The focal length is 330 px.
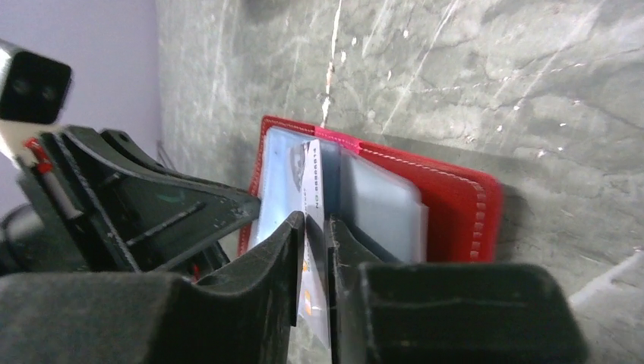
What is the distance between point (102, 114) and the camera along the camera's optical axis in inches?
21.41

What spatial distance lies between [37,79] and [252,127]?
0.131 metres

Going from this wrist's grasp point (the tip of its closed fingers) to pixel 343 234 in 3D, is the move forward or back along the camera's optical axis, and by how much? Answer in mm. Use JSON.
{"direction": "back", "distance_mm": 36}

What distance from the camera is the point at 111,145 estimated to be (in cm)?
21.4

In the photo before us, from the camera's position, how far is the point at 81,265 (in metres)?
0.181

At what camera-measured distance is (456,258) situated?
9.8 cm

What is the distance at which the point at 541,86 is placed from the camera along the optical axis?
8.2 cm

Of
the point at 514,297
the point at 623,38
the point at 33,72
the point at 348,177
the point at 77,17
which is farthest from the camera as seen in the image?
the point at 77,17

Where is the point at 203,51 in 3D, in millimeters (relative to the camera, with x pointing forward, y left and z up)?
(322, 122, 127)

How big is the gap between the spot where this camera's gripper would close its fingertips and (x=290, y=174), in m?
0.029

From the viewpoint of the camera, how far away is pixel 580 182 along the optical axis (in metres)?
0.077

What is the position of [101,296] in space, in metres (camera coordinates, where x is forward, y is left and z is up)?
(0.033, 0.023, -0.012)

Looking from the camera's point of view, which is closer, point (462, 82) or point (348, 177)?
point (462, 82)

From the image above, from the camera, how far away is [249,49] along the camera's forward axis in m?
0.229

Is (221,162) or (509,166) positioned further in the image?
(221,162)

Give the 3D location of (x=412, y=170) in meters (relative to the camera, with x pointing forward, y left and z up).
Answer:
(0.109, -0.028, 0.003)

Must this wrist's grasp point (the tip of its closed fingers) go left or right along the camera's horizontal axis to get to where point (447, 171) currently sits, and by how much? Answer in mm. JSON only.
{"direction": "right", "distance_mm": 42}

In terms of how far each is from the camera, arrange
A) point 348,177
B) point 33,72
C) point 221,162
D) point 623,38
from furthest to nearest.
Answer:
point 221,162
point 33,72
point 348,177
point 623,38

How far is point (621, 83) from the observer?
69 mm

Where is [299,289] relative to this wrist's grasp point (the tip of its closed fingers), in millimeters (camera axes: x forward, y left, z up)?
(-21, 5, -24)

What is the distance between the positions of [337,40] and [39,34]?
54.3 cm

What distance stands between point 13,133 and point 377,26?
0.697 ft

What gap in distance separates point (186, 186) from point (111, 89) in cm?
46.1

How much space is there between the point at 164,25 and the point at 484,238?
53.4 centimetres

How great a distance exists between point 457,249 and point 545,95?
47 millimetres

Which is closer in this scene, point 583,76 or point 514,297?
point 514,297

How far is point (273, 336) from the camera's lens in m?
0.073
